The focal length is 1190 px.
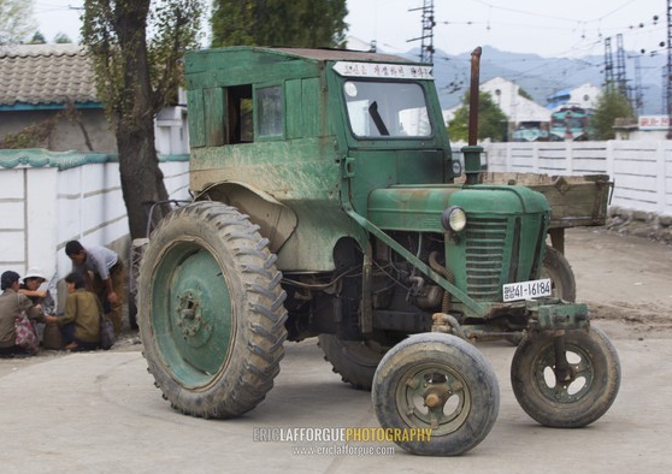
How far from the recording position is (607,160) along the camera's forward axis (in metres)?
28.4

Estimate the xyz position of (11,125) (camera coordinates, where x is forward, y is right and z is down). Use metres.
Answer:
(21.72, -5.93, -2.04)

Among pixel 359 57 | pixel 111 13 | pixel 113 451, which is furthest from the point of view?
pixel 111 13

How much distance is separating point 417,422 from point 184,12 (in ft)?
34.1

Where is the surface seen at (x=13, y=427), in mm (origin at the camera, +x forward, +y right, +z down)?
(8412, -2285, 1354)

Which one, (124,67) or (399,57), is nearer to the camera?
(399,57)

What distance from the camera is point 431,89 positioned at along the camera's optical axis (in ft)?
30.7

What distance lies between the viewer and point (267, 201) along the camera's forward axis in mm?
9021

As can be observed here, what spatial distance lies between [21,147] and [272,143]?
12737 millimetres

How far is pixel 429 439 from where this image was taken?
24.2 feet

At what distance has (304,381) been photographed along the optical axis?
1044 cm

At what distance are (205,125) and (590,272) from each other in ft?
35.6

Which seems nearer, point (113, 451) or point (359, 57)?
point (113, 451)

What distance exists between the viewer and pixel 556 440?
7765 millimetres

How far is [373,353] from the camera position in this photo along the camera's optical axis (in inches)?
388

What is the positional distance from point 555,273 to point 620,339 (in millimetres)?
975

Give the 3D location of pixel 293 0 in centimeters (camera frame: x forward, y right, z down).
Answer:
(1746, -63, -348)

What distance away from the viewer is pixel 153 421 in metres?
8.65

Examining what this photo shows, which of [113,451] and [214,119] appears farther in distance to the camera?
[214,119]

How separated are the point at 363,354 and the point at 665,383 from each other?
2.53 m

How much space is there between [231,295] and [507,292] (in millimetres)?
1945

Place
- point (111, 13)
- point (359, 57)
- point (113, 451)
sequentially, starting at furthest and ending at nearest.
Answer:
point (111, 13) → point (359, 57) → point (113, 451)

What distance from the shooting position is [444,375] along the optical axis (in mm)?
7510
